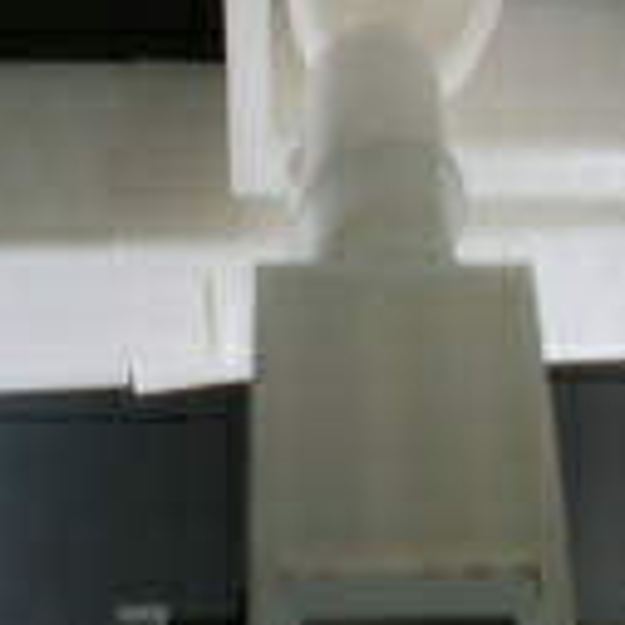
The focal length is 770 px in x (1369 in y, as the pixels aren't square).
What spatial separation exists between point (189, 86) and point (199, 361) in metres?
0.03

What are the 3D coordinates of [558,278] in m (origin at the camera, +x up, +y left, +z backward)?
(0.004, -0.045, -0.141)

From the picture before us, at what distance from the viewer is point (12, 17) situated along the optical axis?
0.15 meters

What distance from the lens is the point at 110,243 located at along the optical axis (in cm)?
13.6

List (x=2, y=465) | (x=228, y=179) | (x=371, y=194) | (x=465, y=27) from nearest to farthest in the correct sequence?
(x=371, y=194)
(x=465, y=27)
(x=228, y=179)
(x=2, y=465)

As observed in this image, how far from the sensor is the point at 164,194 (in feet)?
0.46

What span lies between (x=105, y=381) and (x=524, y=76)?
83 mm

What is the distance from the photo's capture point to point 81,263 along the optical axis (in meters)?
0.14

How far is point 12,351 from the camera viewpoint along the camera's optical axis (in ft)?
0.47

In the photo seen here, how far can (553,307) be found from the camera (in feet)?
0.47

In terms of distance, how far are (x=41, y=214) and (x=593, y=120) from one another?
96 millimetres

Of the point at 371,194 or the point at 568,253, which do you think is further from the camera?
the point at 568,253

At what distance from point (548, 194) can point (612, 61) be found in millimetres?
20

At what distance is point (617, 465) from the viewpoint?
8.32 inches

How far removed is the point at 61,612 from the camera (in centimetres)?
23.1

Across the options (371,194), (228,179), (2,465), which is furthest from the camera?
(2,465)

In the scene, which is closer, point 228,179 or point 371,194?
point 371,194

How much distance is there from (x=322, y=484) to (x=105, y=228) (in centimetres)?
7.5

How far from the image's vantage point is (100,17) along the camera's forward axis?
152 mm

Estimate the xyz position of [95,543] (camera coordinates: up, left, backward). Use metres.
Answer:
(-0.036, 0.059, -0.219)

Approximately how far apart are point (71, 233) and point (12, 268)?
1.0 centimetres

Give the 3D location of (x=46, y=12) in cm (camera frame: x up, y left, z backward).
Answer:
(3.2, 5.1, -15.1)

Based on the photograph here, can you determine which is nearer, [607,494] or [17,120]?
[17,120]
